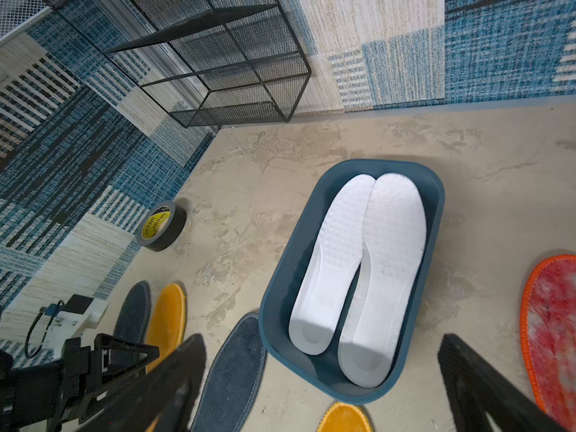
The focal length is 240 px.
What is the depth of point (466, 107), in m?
0.39
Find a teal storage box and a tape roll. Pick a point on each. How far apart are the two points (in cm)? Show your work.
Teal storage box: pixel (278, 309), depth ≈ 29.7 cm
Tape roll: pixel (160, 227), depth ≈ 53.2 cm
Offset in the image plane ≈ 31.3 cm
Depth offset = 53.2 - 29.7 = 23.5 cm
Straight-line distance = √(offset in the image plane² + depth offset²) = √(31.3² + 23.5²) = 39.1 cm
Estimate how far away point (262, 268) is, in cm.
39.3
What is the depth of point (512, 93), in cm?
38.0
